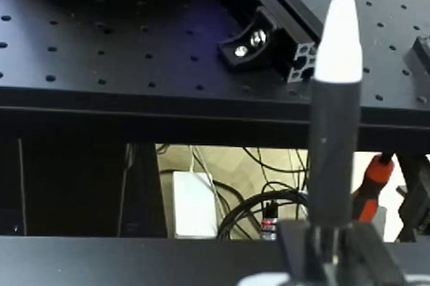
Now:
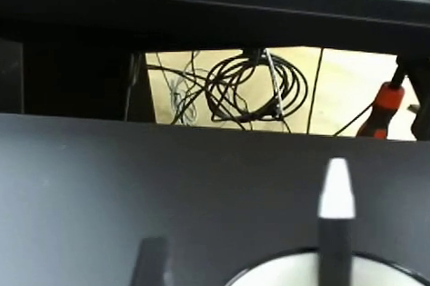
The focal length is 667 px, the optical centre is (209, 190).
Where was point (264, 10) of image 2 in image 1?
[251, 121]
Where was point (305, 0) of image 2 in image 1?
[290, 111]
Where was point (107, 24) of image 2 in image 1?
[100, 139]
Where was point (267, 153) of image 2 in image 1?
[254, 266]
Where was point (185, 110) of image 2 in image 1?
hidden
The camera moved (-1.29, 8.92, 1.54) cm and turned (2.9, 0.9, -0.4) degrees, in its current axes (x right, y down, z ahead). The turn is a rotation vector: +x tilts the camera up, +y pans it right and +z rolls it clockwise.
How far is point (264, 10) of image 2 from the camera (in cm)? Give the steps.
Match in image 1: (251, 121)
Lens distortion: small
Corrected for the turn = (251, 121) rotated by (-2.9, -0.9, 0.4) degrees = (241, 155)
Disparity in y = 155 - 10 = 145 px
Pixels from centre = 155 - 190 = -35 px
Depth = (focal length × move down - pixels from centre × move ahead) / disparity = (667 × 8.92 - (-35) × 1.54) / 145 = (5949.64 - (-53.9)) / 145 = 6003.54 / 145 = 41.4 cm
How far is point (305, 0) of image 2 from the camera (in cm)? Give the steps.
Match in image 1: (290, 111)
Lens distortion: small
Corrected for the turn = (290, 111) rotated by (-2.9, -0.9, 0.4) degrees = (279, 146)
Disparity in y = 146 - 0 = 146 px
Pixels from centre = 146 - 190 = -44 px
Depth = (focal length × move down - pixels from centre × move ahead) / disparity = (667 × 8.92 - (-44) × 1.54) / 146 = (5949.64 - (-67.76)) / 146 = 6017.4 / 146 = 41.2 cm
